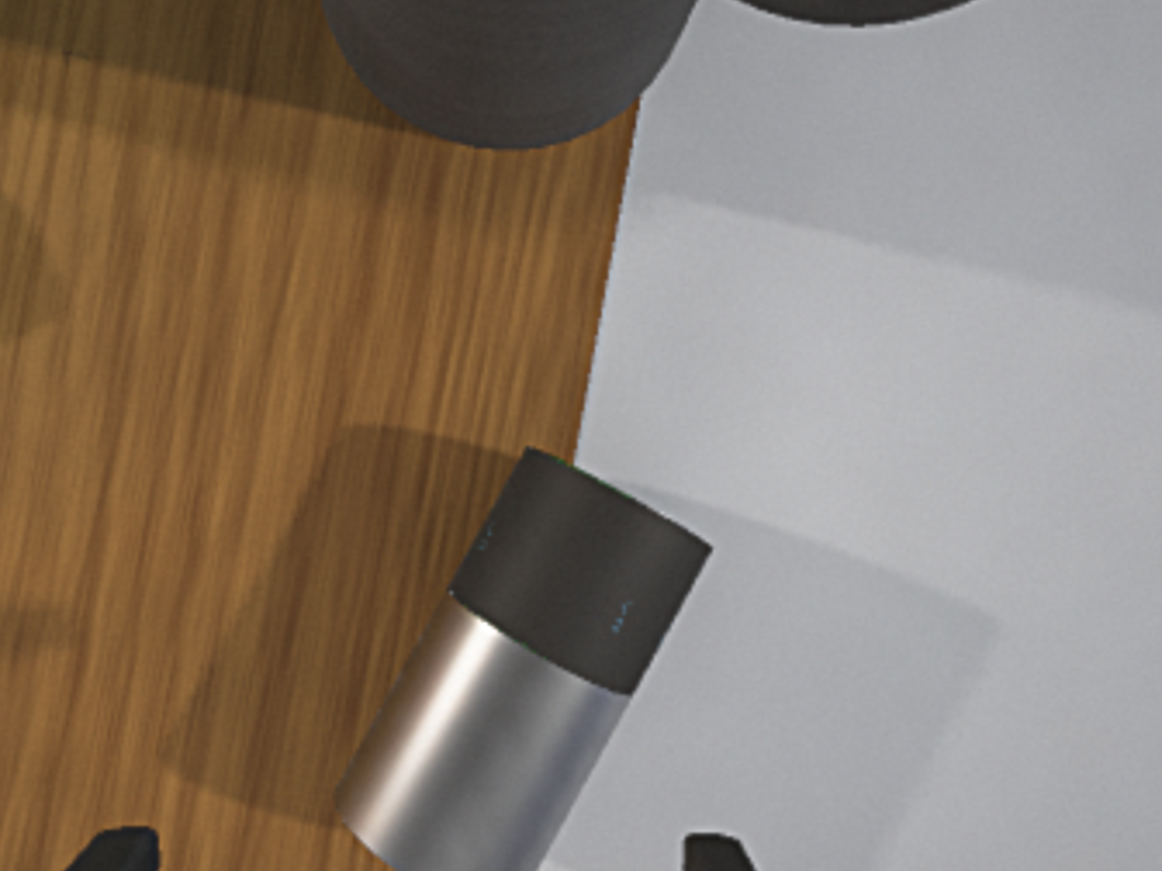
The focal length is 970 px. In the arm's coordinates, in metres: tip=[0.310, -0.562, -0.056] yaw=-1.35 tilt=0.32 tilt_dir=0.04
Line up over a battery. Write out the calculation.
Battery: at (517, 682)
Where the gripper would land: (434, 738)
Offset right in the image ≈ 0.011 m
Offset up in the image ≈ 0.009 m
Image right, in the arm's axes = (cos(yaw), sin(yaw)) = (cos(-1.35), sin(-1.35)) = (0.219, -0.976)
Image up, in the arm's axes = (-sin(yaw), cos(yaw)) = (0.976, 0.219)
Move = offset right × image right + offset up × image up = 0.011 × (0.219, -0.976) + 0.009 × (0.976, 0.219) = (0.011, -0.009) m
New position = tip + move = (0.310, -0.562) + (0.011, -0.009) = (0.321, -0.571) m
Distance to move = √(0.011² + (-0.009)²) = 0.014 m
Already lined up (within 0.02 m)? 0.014 < 0.02, so yes
